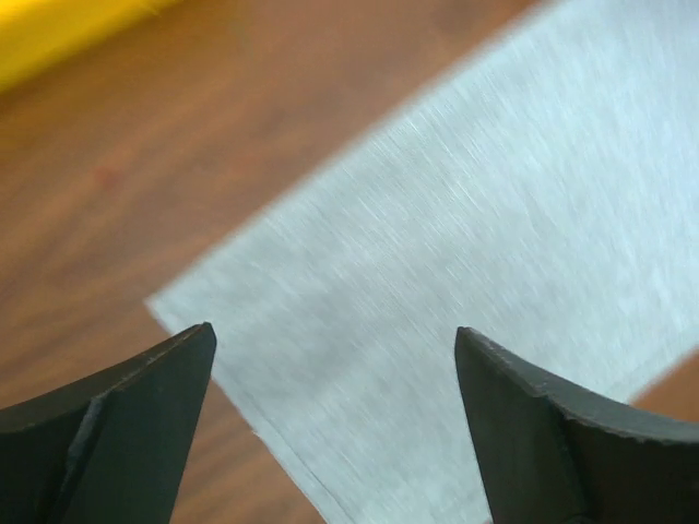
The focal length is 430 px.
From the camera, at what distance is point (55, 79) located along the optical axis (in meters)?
0.28

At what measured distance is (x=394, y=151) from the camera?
0.935 ft

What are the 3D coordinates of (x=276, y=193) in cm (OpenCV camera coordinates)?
(-5.3, -4.7, 28.1)

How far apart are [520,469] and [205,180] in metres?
0.25

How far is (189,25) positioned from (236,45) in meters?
0.03

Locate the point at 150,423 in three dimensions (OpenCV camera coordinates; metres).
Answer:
(-0.049, 0.038, 0.101)

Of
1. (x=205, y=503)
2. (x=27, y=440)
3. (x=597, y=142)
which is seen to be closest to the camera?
(x=27, y=440)

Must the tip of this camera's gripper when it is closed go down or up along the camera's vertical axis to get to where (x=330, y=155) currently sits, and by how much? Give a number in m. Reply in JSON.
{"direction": "up", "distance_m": 0.098}

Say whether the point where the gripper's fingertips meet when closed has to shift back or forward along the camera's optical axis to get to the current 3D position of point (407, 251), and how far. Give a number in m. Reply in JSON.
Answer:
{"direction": "forward", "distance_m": 0.134}

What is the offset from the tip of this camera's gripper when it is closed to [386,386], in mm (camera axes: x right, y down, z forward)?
(27, 55, 130)

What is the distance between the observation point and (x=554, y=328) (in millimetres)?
284

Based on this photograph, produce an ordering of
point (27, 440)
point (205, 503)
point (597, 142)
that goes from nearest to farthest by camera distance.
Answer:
point (27, 440), point (205, 503), point (597, 142)

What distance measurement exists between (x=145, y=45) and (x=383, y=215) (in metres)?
0.20

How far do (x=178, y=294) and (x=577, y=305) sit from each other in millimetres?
264

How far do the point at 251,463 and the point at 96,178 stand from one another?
211 mm

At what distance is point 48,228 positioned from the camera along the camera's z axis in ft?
0.90

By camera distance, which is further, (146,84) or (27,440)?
(146,84)

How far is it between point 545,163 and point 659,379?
166 millimetres

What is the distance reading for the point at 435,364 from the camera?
0.918 feet

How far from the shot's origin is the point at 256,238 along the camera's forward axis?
0.28 metres

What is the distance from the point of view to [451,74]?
29.0cm

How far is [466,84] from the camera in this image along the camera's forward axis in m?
0.29

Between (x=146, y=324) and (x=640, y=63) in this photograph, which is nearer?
(x=146, y=324)

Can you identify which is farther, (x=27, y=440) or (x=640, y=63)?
(x=640, y=63)

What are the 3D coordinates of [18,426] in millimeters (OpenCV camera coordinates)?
(-52, 25, 65)

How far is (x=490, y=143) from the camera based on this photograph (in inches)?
11.31

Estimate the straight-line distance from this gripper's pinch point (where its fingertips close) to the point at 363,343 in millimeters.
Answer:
134
